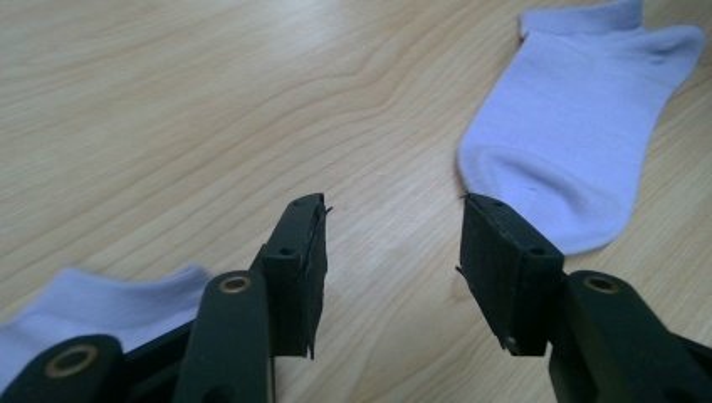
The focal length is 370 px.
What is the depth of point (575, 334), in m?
0.06
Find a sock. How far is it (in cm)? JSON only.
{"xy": [553, 153], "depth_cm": 17.7}
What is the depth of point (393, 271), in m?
0.15
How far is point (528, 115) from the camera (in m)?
0.19
